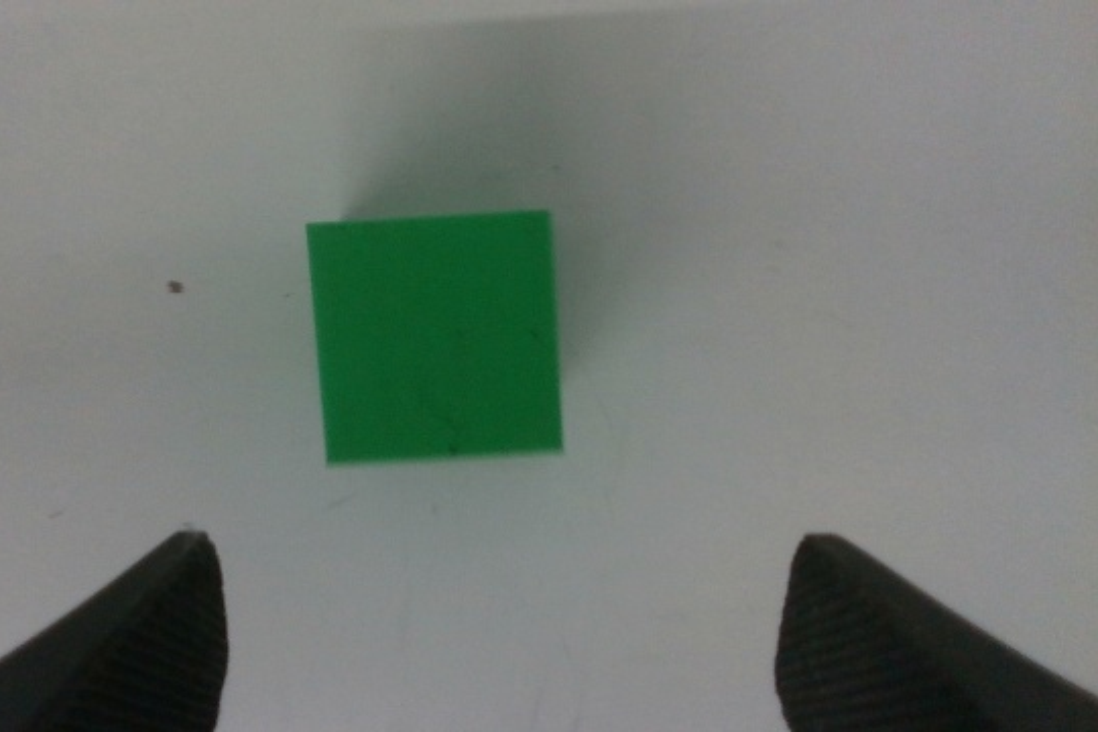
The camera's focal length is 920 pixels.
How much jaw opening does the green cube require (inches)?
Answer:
1.9 inches
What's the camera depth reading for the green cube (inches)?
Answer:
7.2 inches
